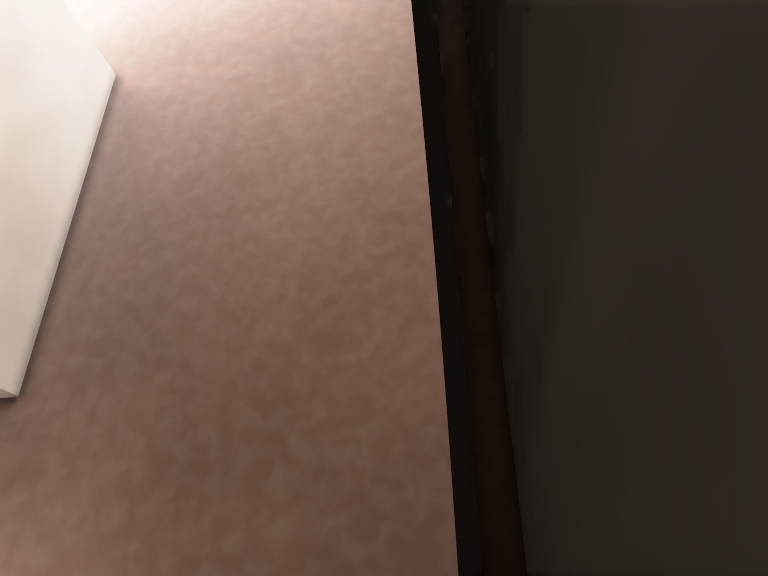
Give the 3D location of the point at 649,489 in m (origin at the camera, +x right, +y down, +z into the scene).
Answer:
(0.123, 0.093, 0.272)

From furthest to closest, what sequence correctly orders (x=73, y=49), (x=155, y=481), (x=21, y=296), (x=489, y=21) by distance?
(x=73, y=49) > (x=21, y=296) > (x=155, y=481) > (x=489, y=21)

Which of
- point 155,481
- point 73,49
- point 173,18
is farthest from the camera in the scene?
point 173,18

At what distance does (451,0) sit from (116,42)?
1.147 m

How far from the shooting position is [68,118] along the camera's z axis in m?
1.676

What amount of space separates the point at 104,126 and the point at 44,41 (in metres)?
0.287

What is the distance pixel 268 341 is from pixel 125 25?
4.613 ft

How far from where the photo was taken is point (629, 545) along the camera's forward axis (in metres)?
0.317

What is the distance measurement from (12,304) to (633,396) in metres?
1.511

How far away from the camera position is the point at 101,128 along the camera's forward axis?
5.980 feet

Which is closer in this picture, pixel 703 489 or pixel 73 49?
pixel 703 489

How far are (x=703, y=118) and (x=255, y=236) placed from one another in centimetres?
141.7

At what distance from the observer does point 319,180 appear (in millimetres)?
1588

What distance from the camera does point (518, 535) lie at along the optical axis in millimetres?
1097

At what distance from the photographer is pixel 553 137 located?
0.443 m

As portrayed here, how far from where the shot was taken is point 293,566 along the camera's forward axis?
113.0cm

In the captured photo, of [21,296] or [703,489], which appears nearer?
[703,489]

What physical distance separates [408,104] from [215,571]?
4.138 feet

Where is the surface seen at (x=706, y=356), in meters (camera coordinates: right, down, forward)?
(0.107, 0.023, 0.195)

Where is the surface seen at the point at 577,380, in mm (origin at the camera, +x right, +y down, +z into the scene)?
(140, 67, 427)

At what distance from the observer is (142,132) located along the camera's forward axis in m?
1.786

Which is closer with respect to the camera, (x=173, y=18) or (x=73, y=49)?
(x=73, y=49)

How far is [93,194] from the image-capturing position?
1691mm
